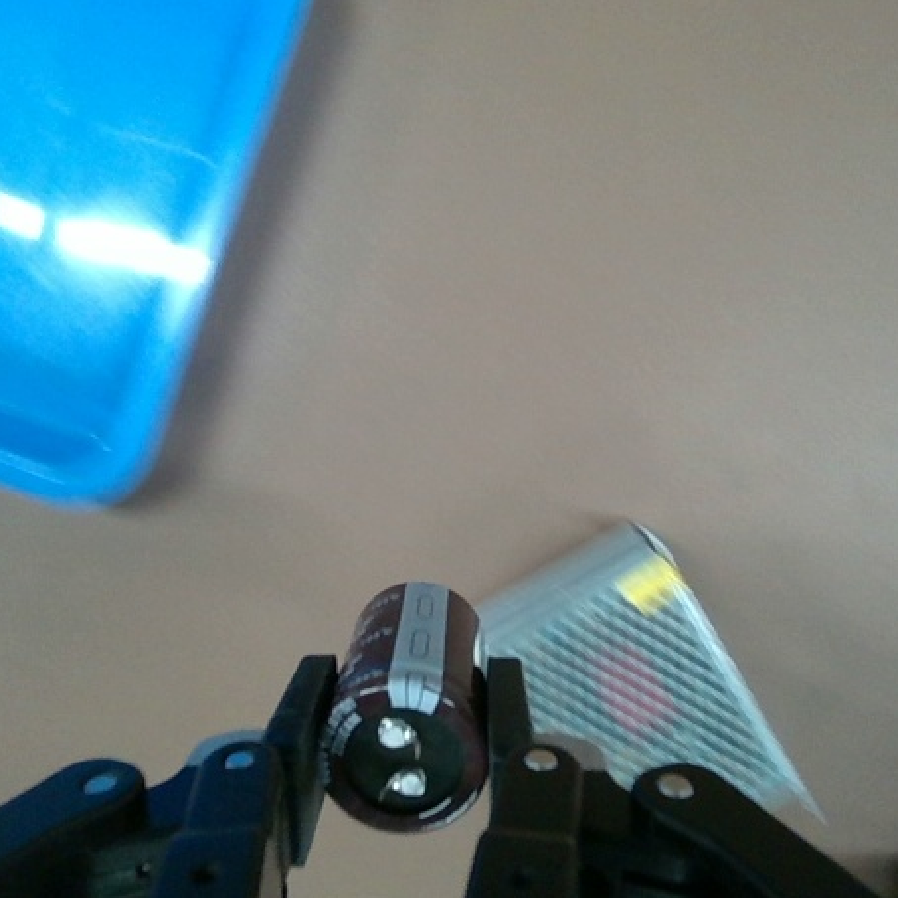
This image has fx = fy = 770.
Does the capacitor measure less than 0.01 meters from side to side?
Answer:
no
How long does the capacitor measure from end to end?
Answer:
0.051 meters or so.
